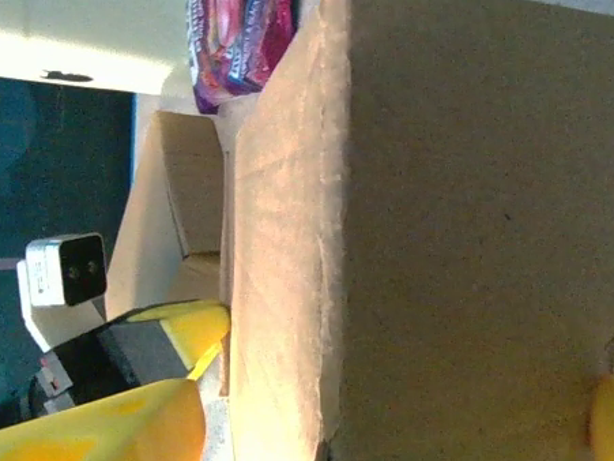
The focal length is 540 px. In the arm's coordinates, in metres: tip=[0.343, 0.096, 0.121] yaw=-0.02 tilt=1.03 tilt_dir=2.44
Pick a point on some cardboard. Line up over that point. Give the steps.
Cardboard: at (429, 311)
Spot straight below the gripper: (395, 405)
Gap right in the picture ≈ 0.016 m
Gap up in the picture ≈ 0.017 m
Picture right, in the arm's axes = (cos(yaw), sin(yaw)) = (cos(-0.02), sin(-0.02)) = (1.000, -0.020)
Picture up, in the arm's axes = (-sin(yaw), cos(yaw)) = (0.020, 1.000)
Move = gap right · picture right + gap up · picture up = 0.016 · (1.000, -0.020) + 0.017 · (0.020, 1.000) = (0.016, 0.017) m
Target = tip + move = (0.343, 0.096) + (0.016, 0.017) = (0.359, 0.113) m
Distance to move = √(0.016² + 0.017²) = 0.023 m
Already lined up (within 0.02 m)? 0.023 ≥ 0.02, so no
